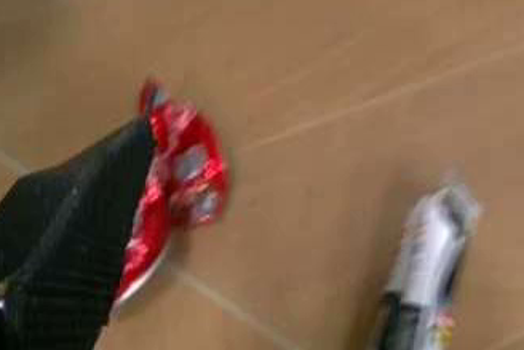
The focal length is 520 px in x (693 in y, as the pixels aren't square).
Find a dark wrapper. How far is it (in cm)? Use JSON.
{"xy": [404, 328], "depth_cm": 26.2}
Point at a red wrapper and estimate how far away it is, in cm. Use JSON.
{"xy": [178, 171], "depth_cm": 29.4}
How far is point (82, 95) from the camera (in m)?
0.367
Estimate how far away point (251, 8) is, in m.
0.402
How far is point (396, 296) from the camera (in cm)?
27.1
